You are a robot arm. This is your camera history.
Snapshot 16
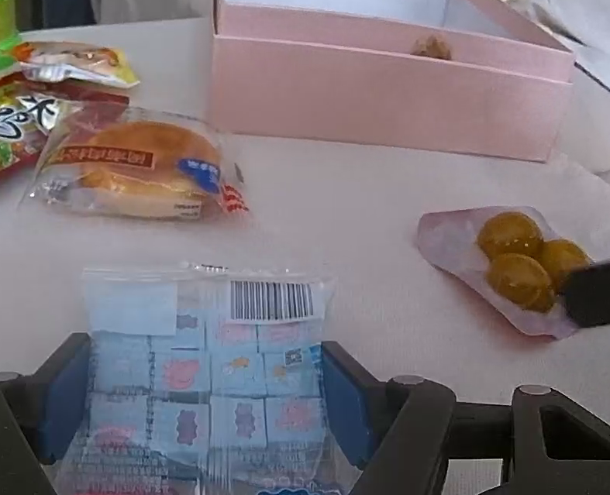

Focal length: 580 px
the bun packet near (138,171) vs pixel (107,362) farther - the bun packet near (138,171)
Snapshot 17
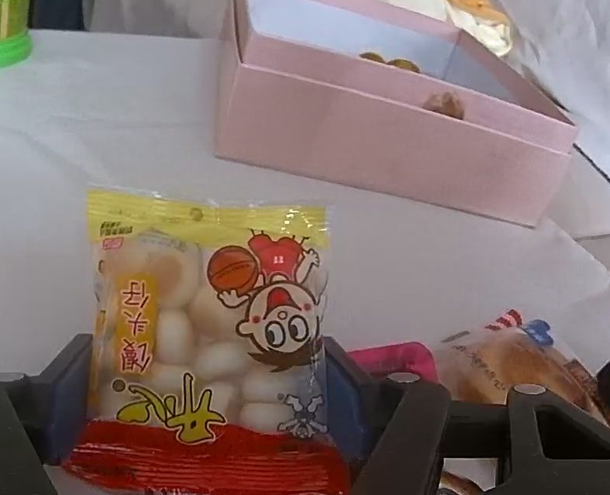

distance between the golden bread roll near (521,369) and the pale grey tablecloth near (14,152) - 22.5 centimetres
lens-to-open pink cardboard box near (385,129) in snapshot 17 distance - 28.4 centimetres
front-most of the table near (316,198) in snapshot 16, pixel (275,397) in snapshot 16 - pixel (275,397) in snapshot 16
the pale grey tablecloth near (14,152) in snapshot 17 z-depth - 23.2 centimetres
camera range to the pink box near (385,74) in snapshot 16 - 27.5 centimetres
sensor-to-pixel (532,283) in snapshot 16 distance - 19.6 centimetres
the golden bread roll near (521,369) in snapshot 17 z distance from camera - 19.0 centimetres
